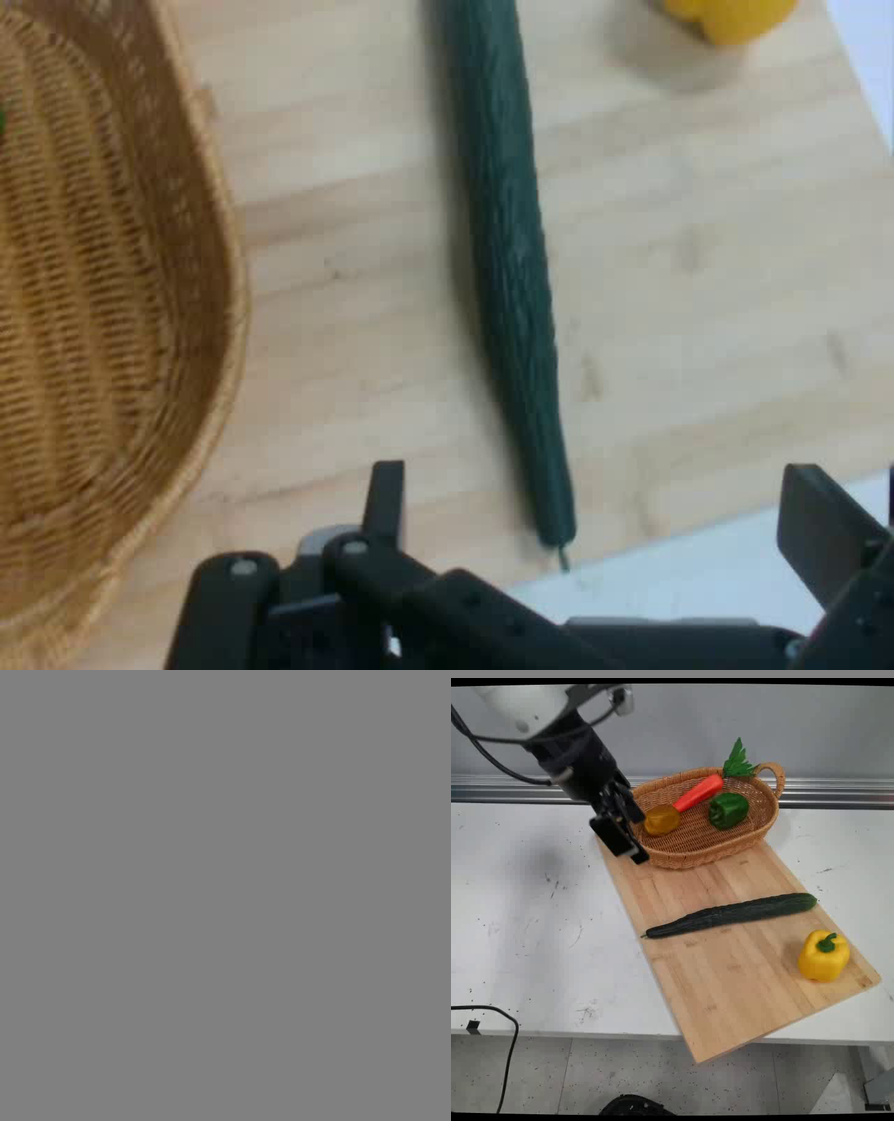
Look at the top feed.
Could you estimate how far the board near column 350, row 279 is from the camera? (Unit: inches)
Roughly 16.7 inches
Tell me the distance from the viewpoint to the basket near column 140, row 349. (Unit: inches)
Roughly 15.9 inches
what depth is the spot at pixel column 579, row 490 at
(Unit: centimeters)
Roughly 40.6 centimeters
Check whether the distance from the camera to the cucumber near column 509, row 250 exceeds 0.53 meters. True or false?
False
